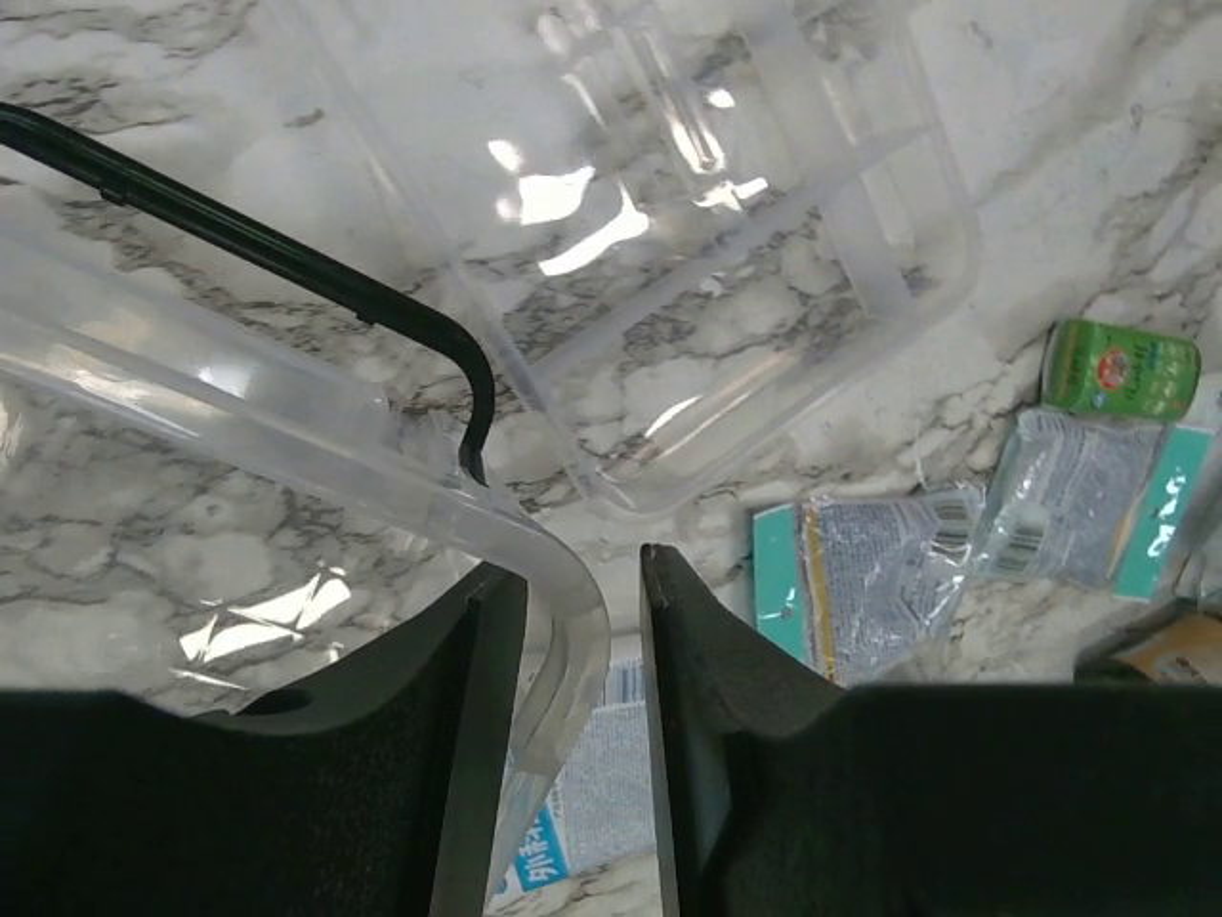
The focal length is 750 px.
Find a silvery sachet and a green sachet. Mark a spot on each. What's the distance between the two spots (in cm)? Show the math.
Silvery sachet: at (1098, 501), depth ~ 30.1 cm
Green sachet: at (1125, 369), depth ~ 27.9 cm
Difference in the image plane ~ 5.1 cm
Depth difference = 30.1 - 27.9 = 2.2 cm
Straight-line distance = sqrt(difference in the image plane**2 + depth difference**2) = sqrt(5.1**2 + 2.2**2) = 5.6 cm
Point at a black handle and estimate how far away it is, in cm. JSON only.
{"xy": [289, 251], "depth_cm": 19.8}
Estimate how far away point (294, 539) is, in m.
0.23
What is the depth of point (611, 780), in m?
0.26
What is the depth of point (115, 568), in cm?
21.2
